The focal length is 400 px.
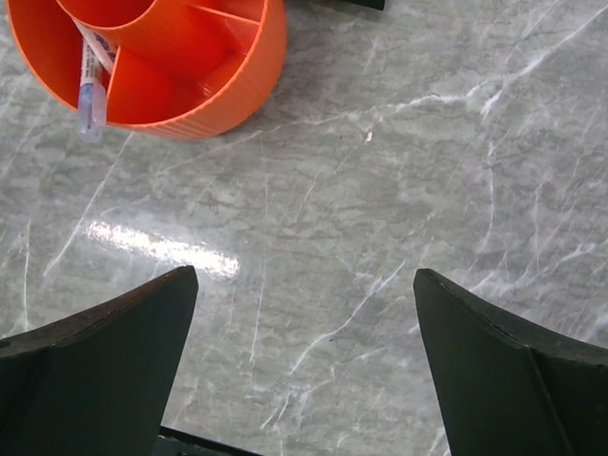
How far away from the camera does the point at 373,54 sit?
11.54 inches

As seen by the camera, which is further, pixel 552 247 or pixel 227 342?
pixel 227 342

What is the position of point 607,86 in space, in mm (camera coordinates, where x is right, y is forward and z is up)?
(220, 276, 103)

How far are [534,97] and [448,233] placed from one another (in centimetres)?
11.7

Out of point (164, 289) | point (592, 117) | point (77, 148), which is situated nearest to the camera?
point (164, 289)

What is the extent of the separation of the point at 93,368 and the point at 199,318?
25.3 centimetres

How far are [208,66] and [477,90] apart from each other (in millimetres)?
195

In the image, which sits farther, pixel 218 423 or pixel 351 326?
pixel 218 423

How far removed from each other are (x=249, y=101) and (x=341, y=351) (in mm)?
203

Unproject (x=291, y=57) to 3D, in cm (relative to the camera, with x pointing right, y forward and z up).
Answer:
(-0.9, 30.0, 13.0)

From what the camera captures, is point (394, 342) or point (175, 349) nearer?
point (175, 349)

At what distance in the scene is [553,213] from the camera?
0.289 meters

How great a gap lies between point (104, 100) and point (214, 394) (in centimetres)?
24.4

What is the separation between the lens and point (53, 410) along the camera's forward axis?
73 mm

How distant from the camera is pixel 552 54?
0.278 meters

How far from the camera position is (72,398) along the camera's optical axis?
0.256ft

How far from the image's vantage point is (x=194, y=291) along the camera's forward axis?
0.498 ft

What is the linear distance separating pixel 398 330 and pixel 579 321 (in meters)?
0.138

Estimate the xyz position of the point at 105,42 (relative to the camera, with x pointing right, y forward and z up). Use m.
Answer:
(-0.118, 0.236, 0.110)

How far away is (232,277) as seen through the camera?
1.061ft

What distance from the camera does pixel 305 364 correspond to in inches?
12.75

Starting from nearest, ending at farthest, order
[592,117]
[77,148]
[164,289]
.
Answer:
[164,289] < [592,117] < [77,148]

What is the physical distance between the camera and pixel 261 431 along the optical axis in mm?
335
